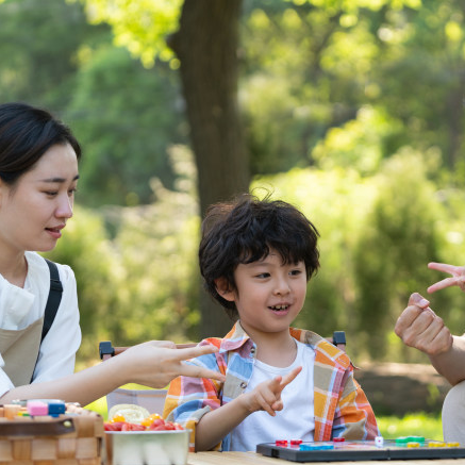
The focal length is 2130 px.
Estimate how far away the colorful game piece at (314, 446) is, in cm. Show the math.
Edge pixels: (299, 447), (334, 445)
Real size ~ 8.2 cm
Size in pixels = sqrt((334 - 299)**2 + (447 - 445)**2) = 35 px
Distance = focal length * real size / size in pixels = 2130 * 8.2 / 35 = 499.0 cm
